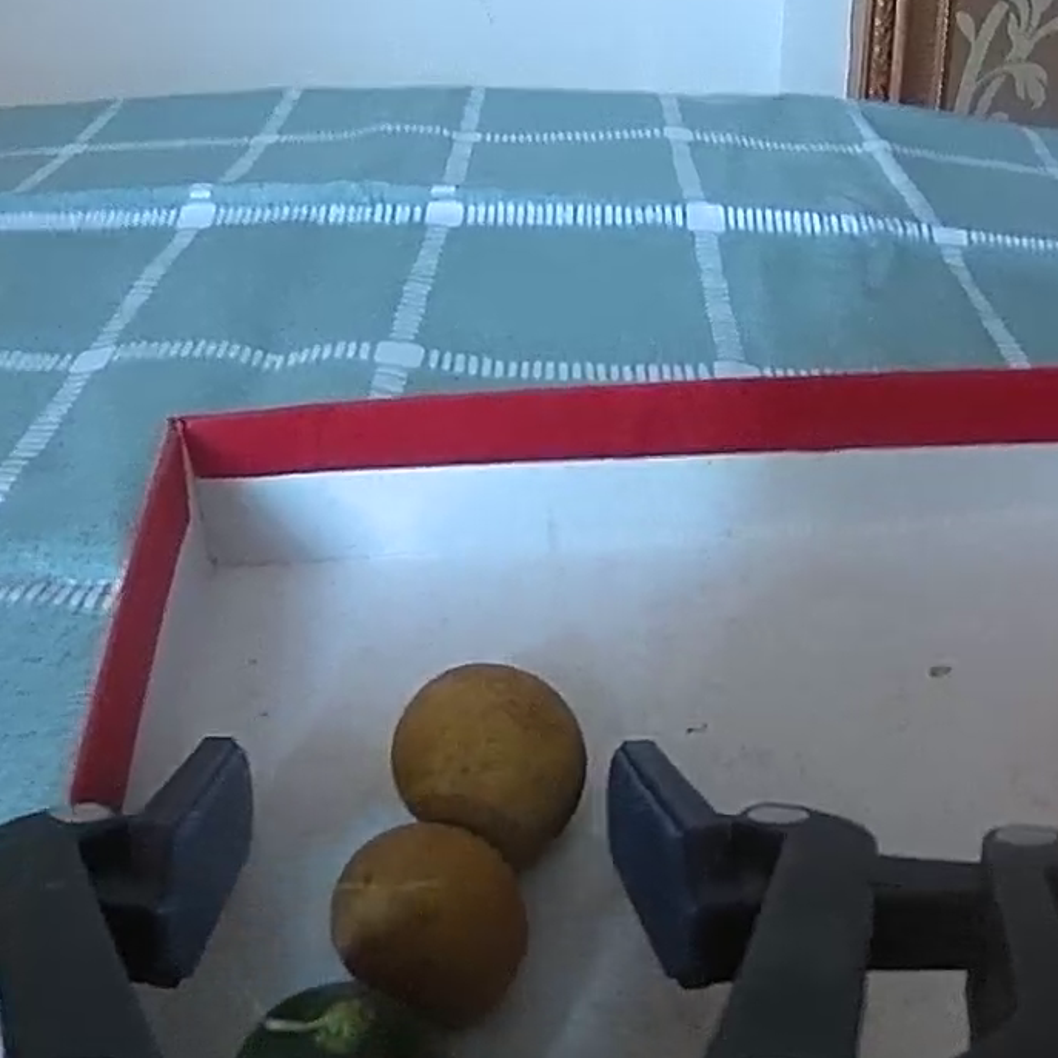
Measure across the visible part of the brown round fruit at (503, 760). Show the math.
Real span ≈ 2.8 cm
Edge pixels: (405, 709), (577, 799)
Apparent span = √((577 - 405)² + (799 - 709)²) = 194 px
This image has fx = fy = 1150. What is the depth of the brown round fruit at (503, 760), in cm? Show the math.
Depth = focal length · real span / apparent span = 1150 · 2.8 / 194 = 16.6 cm
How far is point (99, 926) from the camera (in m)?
0.08
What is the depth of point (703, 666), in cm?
20.1
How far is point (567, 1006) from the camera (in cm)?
14.7
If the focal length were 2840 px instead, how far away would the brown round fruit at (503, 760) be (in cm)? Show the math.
Depth = focal length · real span / apparent span = 2840 · 2.8 / 194 = 41.0 cm
